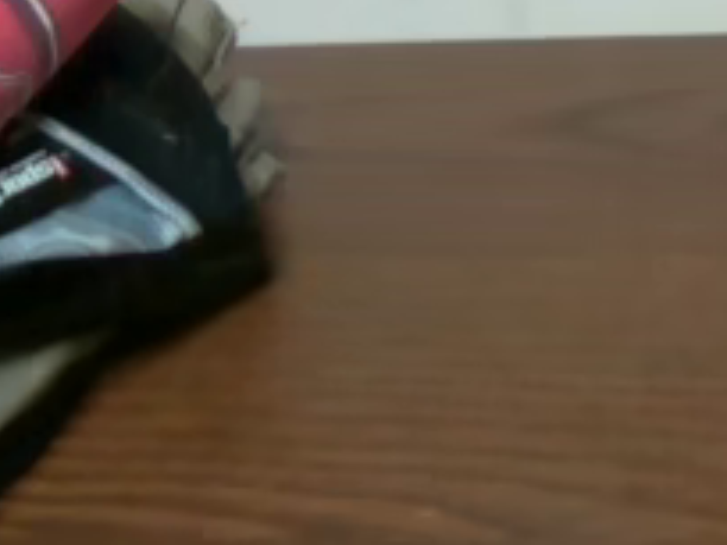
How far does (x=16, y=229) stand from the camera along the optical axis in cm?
36.1

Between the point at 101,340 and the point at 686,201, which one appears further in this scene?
the point at 686,201

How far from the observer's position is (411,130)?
0.536 m

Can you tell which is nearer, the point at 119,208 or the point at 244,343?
the point at 119,208

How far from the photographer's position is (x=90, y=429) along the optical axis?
15.33 inches

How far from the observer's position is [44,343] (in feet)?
1.260

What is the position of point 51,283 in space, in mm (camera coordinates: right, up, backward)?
(-92, -3, -370)

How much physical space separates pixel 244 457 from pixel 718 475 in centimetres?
14.3

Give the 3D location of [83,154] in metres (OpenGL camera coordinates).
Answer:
(-0.086, 0.038, -0.385)

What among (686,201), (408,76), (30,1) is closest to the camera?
(30,1)

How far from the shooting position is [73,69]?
1.329ft

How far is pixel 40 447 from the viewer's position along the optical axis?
1.270 feet

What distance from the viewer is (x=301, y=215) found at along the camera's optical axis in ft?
1.588

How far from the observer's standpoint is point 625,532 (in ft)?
1.038

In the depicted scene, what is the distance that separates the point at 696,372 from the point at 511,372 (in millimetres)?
61

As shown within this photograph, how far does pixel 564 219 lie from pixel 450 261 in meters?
0.052

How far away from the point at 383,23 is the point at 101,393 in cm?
29.2

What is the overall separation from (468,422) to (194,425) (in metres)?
0.088

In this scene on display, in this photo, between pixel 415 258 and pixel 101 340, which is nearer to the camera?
pixel 101 340

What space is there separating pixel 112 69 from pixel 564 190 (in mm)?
181

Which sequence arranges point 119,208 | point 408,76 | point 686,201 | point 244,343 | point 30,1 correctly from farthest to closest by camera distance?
point 408,76, point 686,201, point 244,343, point 119,208, point 30,1

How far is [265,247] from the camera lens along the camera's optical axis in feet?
1.533

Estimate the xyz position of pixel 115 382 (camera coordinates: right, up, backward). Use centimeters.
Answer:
(-8.1, -3.6, -40.9)
